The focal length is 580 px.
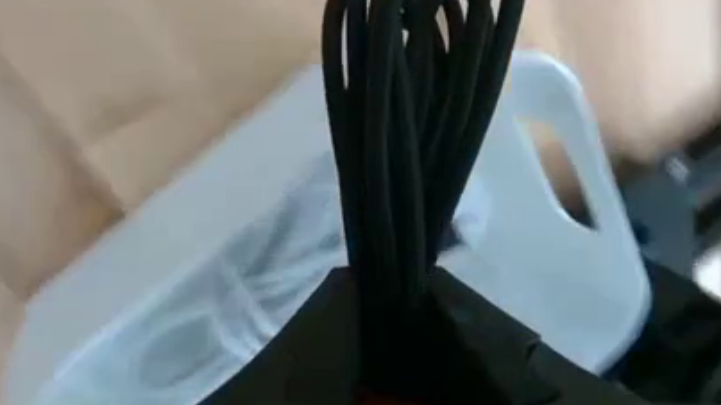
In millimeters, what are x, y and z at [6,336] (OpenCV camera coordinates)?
(-122, 46, 195)

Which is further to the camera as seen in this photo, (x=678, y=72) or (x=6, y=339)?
(x=678, y=72)

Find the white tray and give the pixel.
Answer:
[555,205]

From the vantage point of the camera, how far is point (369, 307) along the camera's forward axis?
9.3cm

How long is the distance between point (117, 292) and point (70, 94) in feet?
0.207

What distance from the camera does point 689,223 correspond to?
0.303 meters

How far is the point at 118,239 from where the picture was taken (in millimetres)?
184

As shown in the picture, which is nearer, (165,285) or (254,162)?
(165,285)

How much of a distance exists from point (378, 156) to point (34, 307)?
0.494ft

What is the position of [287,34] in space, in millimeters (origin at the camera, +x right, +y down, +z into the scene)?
(-25, -57, 194)

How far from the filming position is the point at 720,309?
0.244m

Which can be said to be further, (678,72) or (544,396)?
(678,72)

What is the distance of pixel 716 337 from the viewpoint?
24.0cm

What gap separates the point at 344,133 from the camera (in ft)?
0.313

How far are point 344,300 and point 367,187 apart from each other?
0.058 feet

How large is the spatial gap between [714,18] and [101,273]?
0.296 metres

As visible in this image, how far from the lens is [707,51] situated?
0.293 m

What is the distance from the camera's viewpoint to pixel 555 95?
0.507 feet
